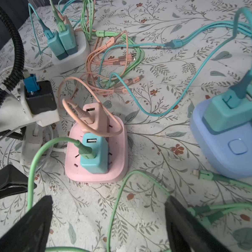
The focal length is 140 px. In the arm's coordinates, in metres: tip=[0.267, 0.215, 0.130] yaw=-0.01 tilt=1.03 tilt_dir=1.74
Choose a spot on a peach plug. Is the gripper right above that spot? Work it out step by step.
Peach plug: pixel (95, 115)
Where the gripper would land: (133, 207)
Gap right in the image ≈ -0.029 m
Gap up in the image ≈ 0.097 m
Image right, in the arm's axes = (cos(yaw), sin(yaw)) = (cos(-0.01), sin(-0.01)) = (1.000, -0.010)
Image up, in the arm's axes = (-sin(yaw), cos(yaw)) = (0.010, 1.000)
Move = gap right × image right + gap up × image up = -0.029 × (1.000, -0.010) + 0.097 × (0.010, 1.000) = (-0.028, 0.097) m
Goal = tip + move = (0.267, 0.215) + (-0.028, 0.097) = (0.239, 0.312) m
Distance to move = √((-0.028)² + 0.097²) = 0.101 m
Lined up (within 0.02 m)? 0.101 ≥ 0.02, so no
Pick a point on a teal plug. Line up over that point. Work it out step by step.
Teal plug: pixel (96, 158)
Where the gripper would land: (133, 207)
Gap right in the image ≈ -0.026 m
Gap up in the image ≈ 0.045 m
Image right, in the arm's axes = (cos(yaw), sin(yaw)) = (cos(-0.01), sin(-0.01)) = (1.000, -0.010)
Image up, in the arm's axes = (-sin(yaw), cos(yaw)) = (0.010, 1.000)
Move = gap right × image right + gap up × image up = -0.026 × (1.000, -0.010) + 0.045 × (0.010, 1.000) = (-0.026, 0.045) m
Goal = tip + move = (0.267, 0.215) + (-0.026, 0.045) = (0.241, 0.260) m
Distance to move = √((-0.026)² + 0.045²) = 0.052 m
Already lined up (within 0.02 m)? 0.052 ≥ 0.02, so no
